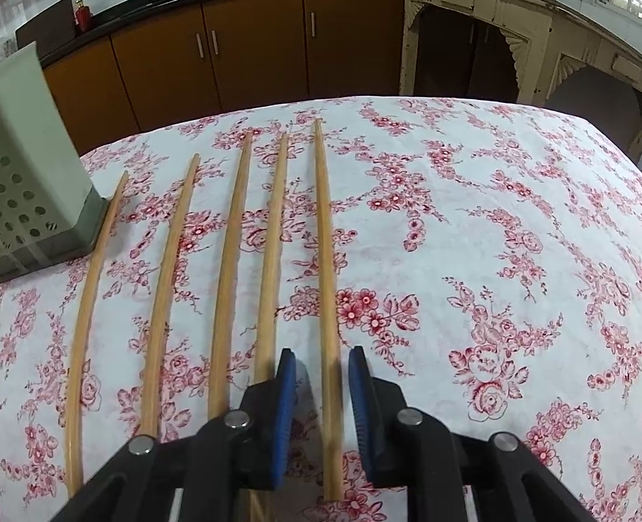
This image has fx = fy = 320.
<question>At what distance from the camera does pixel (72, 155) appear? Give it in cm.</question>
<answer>The depth is 15.9 centimeters.</answer>
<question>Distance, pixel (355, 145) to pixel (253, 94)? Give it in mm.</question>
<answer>1204 millimeters</answer>
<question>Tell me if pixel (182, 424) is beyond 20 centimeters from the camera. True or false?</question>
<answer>False.</answer>
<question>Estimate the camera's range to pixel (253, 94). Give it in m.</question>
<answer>It's about 1.214 meters away.</answer>
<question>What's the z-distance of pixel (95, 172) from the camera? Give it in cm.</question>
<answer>24.1 centimeters.</answer>
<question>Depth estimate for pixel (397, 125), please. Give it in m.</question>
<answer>0.261 meters or so.</answer>
